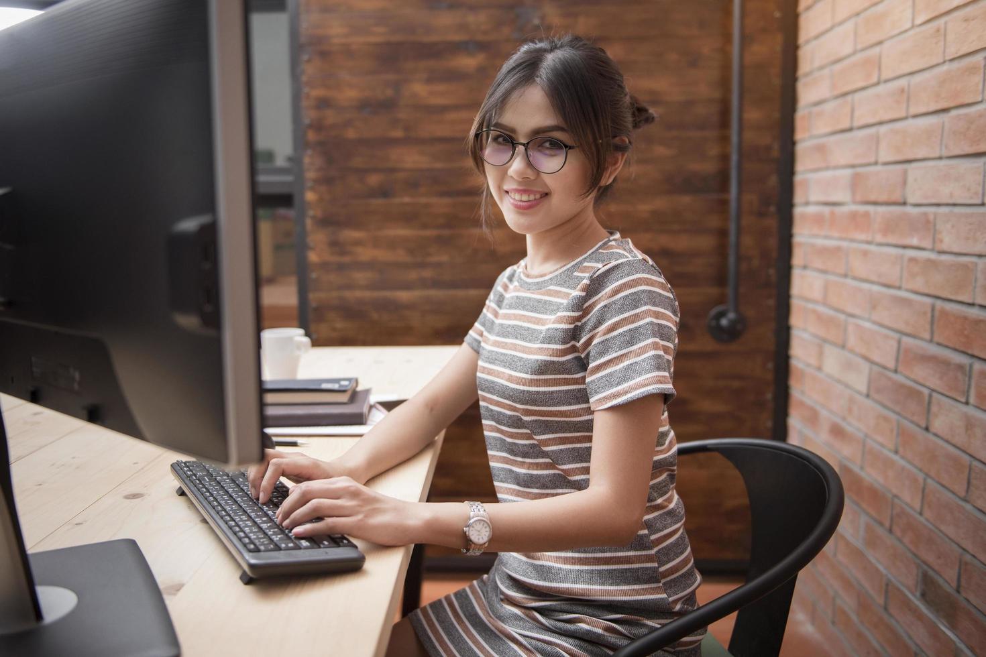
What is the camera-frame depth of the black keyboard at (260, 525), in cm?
87.0
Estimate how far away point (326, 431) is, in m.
1.382
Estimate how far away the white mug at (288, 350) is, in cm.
166.8
